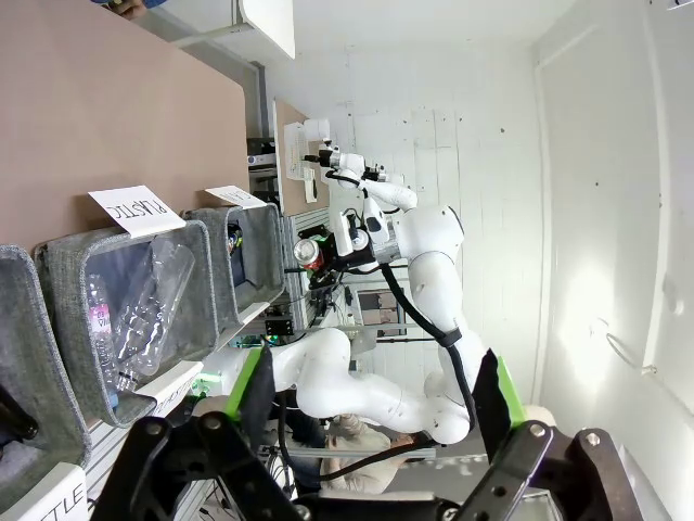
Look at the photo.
So how far is the white wall at (607, 217) from point (504, 194) in m?
1.31 m
Distance of the white wall at (607, 217) from the lens in m?
2.11 m
Range to point (305, 20) in m?
2.80 m
What's the distance from my viewpoint to point (222, 275) in m?
0.68 m
How far is point (504, 194) from where the picture was taken in m?
3.35 m
Point (190, 67) and point (332, 37): which of them is farther from the lens?
point (332, 37)
Point (617, 327) — depth in m?
2.04 m
Depth estimate for point (506, 271), please. Give it in m.
3.50 m
